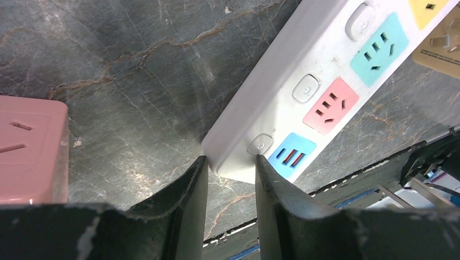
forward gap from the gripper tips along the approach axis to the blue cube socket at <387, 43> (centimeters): 4.2
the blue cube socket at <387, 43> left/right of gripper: right
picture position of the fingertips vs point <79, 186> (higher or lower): higher
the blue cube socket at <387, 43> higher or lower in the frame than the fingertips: higher
